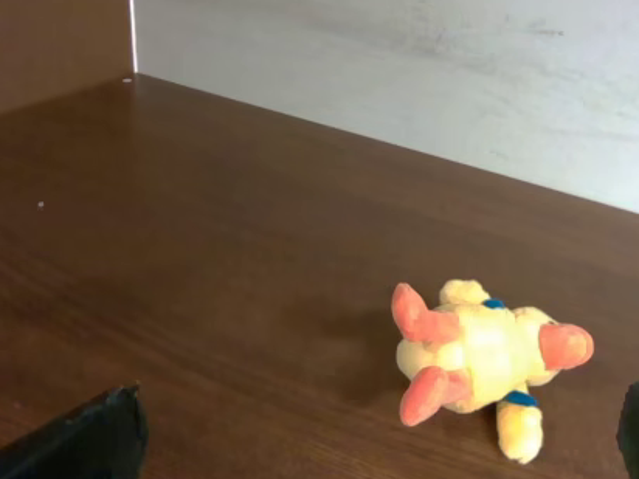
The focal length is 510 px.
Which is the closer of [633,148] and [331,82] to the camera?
[633,148]

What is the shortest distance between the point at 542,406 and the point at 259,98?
53.1 centimetres

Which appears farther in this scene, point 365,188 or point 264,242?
point 365,188

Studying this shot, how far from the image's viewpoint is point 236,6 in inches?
25.52

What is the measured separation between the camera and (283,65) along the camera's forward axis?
2.148 ft

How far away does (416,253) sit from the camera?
44.0 centimetres

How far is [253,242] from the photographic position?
433 millimetres

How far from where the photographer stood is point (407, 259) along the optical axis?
0.43 metres

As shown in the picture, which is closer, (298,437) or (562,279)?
(298,437)

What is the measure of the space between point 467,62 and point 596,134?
6.54 inches

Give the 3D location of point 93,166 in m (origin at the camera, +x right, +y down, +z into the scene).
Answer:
(-0.214, -0.070, 0.514)

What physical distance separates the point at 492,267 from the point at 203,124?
0.38 m

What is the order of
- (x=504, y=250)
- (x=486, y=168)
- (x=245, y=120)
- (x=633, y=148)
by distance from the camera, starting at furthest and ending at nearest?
1. (x=245, y=120)
2. (x=486, y=168)
3. (x=633, y=148)
4. (x=504, y=250)

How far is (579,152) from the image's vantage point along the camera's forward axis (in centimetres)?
54.2

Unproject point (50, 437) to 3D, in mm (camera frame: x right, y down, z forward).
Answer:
(-38, 28, 77)

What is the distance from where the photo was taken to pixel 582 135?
534 millimetres

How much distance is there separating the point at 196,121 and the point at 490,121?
1.157 feet

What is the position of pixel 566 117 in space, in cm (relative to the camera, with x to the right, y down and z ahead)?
(27.7, -13.8, 53.2)

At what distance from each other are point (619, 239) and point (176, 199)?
17.50 inches

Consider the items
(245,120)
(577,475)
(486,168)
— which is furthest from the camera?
(245,120)

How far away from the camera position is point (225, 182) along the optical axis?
512mm

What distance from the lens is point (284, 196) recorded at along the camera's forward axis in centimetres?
50.2

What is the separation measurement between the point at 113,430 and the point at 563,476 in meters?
0.27
